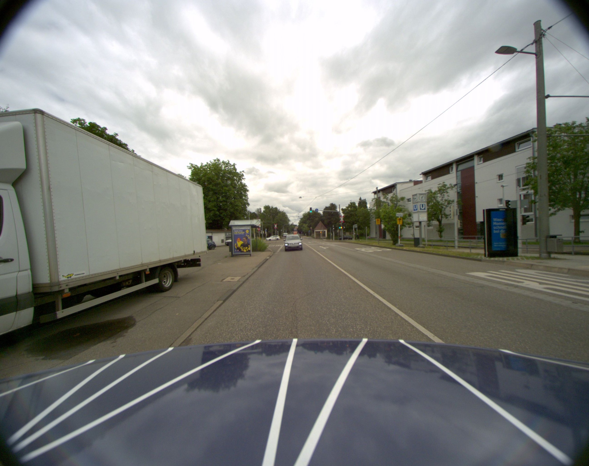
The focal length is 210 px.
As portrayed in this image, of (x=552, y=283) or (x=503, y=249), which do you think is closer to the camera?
(x=552, y=283)

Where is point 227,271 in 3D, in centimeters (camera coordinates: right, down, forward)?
(-319, 168, 968)

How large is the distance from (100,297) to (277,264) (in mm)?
8030

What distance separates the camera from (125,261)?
424cm

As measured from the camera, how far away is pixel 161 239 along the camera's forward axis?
212 inches

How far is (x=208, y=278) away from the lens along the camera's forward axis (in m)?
8.12

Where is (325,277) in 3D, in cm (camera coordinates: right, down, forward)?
(116, 165, 811)

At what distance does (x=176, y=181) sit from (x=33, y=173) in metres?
3.60

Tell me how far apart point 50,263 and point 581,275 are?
12.7m

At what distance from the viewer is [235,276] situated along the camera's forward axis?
848 centimetres

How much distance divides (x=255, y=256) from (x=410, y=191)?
33337mm

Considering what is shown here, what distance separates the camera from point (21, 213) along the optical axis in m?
2.89

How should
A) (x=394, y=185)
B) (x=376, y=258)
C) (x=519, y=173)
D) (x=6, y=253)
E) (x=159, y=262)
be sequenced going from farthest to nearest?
1. (x=394, y=185)
2. (x=519, y=173)
3. (x=376, y=258)
4. (x=159, y=262)
5. (x=6, y=253)

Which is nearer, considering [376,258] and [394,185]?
[376,258]

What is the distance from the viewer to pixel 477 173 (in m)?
25.3

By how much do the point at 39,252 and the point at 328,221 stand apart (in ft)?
229

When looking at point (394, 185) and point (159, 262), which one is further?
point (394, 185)

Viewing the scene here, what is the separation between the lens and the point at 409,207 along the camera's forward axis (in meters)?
37.9

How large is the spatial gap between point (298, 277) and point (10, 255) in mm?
6980

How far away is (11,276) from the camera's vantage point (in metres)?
2.71

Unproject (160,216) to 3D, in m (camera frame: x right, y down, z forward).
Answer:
(-3.55, -0.50, 5.45)

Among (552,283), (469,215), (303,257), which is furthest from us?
(469,215)

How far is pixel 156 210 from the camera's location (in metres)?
5.28
